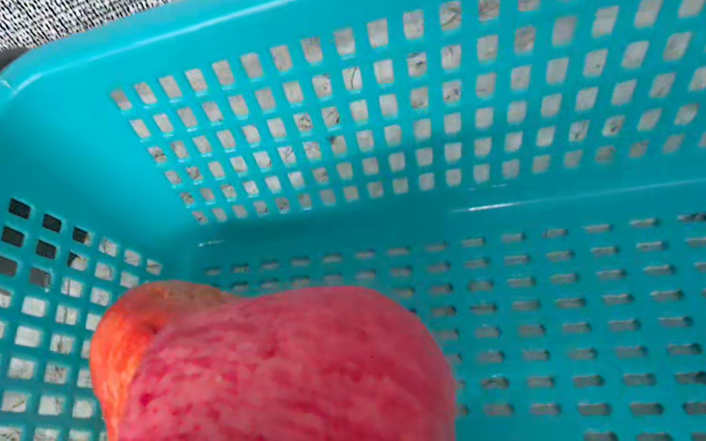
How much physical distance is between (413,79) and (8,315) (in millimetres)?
156

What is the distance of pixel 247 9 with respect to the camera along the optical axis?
0.143m

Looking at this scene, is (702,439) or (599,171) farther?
(599,171)

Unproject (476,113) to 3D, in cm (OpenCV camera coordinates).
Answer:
(4.1, -3.5, 17.8)

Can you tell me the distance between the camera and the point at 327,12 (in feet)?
0.475

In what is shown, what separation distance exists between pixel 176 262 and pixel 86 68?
0.101m

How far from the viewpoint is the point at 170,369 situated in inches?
3.04

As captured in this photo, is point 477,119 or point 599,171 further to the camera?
point 599,171

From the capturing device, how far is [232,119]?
171 millimetres

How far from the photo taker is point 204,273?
0.222m

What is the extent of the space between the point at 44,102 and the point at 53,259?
0.181 ft

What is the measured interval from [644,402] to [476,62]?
12.2cm

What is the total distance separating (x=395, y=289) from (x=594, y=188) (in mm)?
85

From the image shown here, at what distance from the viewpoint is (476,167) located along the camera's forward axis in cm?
19.8

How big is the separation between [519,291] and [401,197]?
58mm

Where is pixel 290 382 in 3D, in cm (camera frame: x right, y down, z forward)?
(-1.0, 2.5, 7.4)

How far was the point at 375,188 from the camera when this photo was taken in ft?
0.671

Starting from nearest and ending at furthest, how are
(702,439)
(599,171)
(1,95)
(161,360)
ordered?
(161,360) < (1,95) < (702,439) < (599,171)

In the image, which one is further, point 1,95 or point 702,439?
point 702,439

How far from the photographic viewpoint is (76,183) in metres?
0.175

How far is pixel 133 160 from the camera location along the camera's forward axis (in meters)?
0.183

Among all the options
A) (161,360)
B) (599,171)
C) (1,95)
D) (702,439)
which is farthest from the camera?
(599,171)

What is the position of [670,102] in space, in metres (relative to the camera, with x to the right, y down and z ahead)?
(0.103, -0.036, 0.179)
